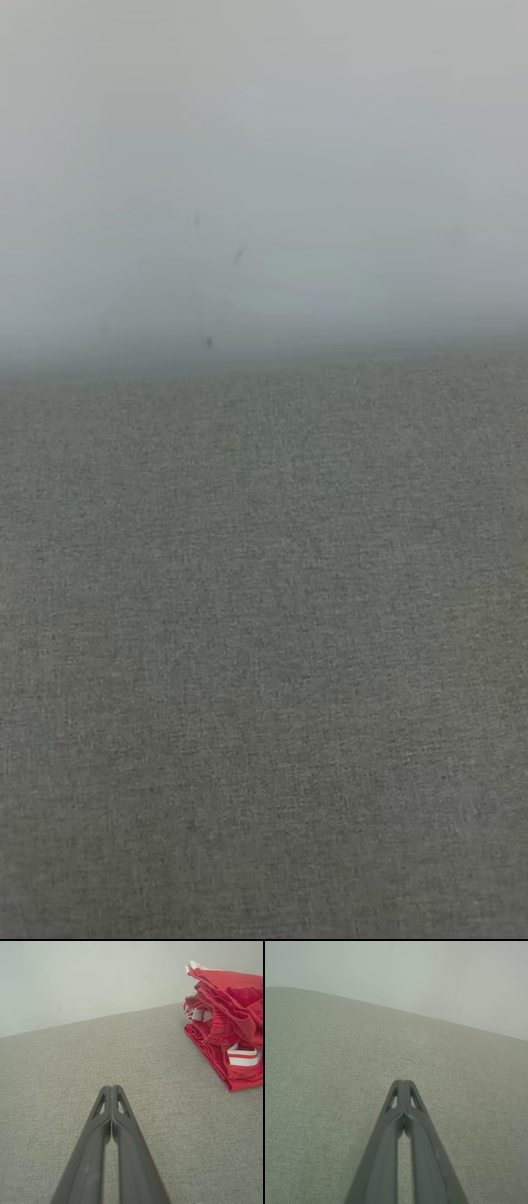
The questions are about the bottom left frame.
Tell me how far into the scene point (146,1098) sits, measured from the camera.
21.2cm
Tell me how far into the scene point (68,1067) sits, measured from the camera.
27.0cm
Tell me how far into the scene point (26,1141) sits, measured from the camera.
18.4cm
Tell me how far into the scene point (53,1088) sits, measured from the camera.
23.9cm
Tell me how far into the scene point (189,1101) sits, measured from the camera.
20.3cm
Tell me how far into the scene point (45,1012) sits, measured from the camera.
60.7cm
